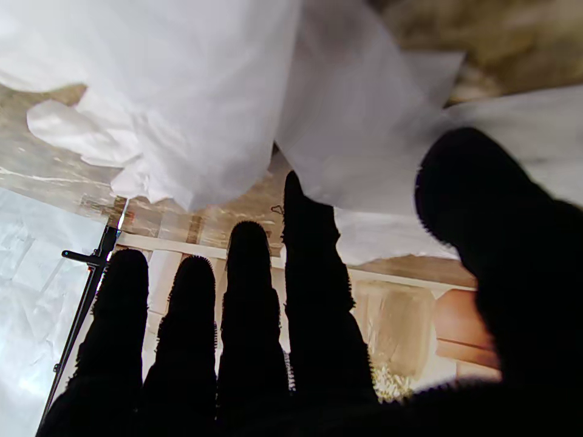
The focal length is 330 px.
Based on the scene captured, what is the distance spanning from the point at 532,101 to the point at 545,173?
0.04 m

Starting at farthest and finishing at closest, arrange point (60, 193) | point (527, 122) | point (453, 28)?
1. point (60, 193)
2. point (527, 122)
3. point (453, 28)

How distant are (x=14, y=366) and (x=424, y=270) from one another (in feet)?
4.88

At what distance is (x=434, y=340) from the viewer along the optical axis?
1.231 ft

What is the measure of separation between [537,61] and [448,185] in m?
0.03

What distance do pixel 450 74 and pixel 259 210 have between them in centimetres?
15.8

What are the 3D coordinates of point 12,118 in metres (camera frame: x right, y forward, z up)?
(-0.138, 0.148, 0.050)

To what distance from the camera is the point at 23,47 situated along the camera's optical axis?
0.08 meters

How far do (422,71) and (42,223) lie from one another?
1.57 meters

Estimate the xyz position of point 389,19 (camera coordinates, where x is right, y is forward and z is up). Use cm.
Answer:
(1.9, 6.7, 3.9)

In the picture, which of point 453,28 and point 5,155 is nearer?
point 453,28

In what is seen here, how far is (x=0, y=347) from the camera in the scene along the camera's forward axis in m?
1.16

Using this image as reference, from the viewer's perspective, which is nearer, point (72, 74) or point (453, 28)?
point (453, 28)

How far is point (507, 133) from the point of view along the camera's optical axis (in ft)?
0.31

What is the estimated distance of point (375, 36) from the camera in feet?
0.23

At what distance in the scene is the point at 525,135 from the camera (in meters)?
0.10

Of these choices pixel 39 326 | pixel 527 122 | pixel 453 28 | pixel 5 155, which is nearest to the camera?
pixel 453 28

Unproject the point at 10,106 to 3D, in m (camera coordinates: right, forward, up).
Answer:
(-0.127, 0.136, 0.051)

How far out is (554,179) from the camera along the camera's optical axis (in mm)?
115

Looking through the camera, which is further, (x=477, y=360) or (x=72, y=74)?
(x=477, y=360)

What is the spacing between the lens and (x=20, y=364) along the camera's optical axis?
3.656ft

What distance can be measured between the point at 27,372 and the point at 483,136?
1.54 meters

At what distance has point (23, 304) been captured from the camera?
3.852ft
